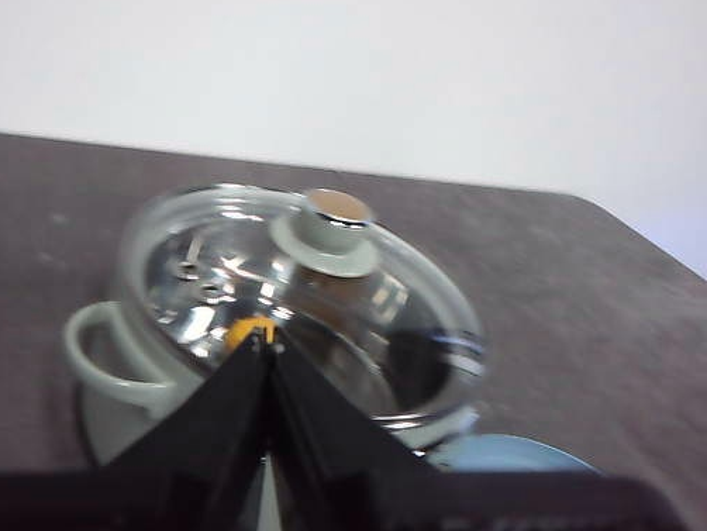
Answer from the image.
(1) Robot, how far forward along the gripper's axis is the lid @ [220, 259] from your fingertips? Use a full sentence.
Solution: Along where the gripper points, the separation between its tips and the lid is 29.8 cm.
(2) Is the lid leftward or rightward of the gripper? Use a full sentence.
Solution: With the gripper as reference, the lid sits to the left.
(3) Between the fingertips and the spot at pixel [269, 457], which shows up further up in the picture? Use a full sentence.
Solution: The fingertips are further up in the picture.
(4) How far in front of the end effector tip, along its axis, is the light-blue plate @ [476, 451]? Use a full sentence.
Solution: Along where the gripper points, the separation between its tips and the light-blue plate is 29.1 cm.
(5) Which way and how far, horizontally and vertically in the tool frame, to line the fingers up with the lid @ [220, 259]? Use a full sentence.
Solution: The in-plane displacement from the gripper axis to the lid @ [220, 259] amounts to 3.3 cm left and 11.3 cm down.
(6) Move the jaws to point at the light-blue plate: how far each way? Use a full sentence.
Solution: Lining up the fingers on the light-blue plate means moving them 16.4 cm right and 27.4 cm down.
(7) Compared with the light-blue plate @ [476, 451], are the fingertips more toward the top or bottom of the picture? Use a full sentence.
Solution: The fingertips are closer to the top edge than the light-blue plate @ [476, 451].
